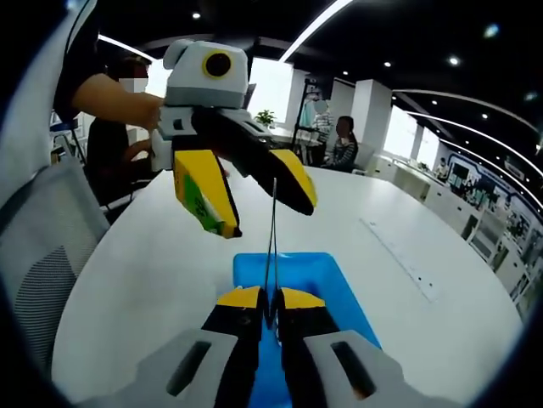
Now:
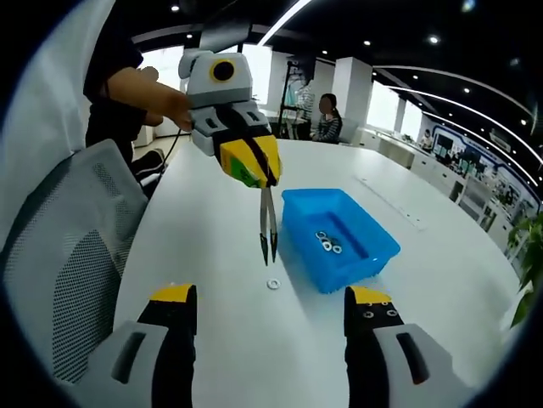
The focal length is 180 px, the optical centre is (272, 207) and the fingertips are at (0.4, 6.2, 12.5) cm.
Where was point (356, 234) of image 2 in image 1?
[338, 322]
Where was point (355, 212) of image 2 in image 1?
[341, 293]
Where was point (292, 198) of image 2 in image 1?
[247, 266]
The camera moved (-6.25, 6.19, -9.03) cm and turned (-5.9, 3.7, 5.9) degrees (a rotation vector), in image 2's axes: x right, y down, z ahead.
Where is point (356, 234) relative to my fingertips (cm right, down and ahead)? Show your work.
In image 1: (338, 322)
Lens distortion: too large to triangulate
Depth ~ 27.1 cm
Right of the camera ~ 13.9 cm
Down from the camera ~ 4.4 cm
From the fingertips = (right, down, depth) - fingertips = (13.9, 4.4, 27.1) - (0.4, 6.2, 12.5) = (13.5, -1.8, 14.6) cm
Between the fingers? no
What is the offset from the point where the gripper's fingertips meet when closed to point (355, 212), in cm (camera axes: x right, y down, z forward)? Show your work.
In image 1: (341, 293)
Lens distortion: too large to triangulate
Depth ~ 27.5 cm
Right of the camera ~ 13.8 cm
Down from the camera ~ 0.9 cm
From the fingertips = (right, down, depth) - fingertips = (13.8, 0.9, 27.5) - (0.4, 6.2, 12.5) = (13.4, -5.3, 15.0) cm
Between the fingers? no
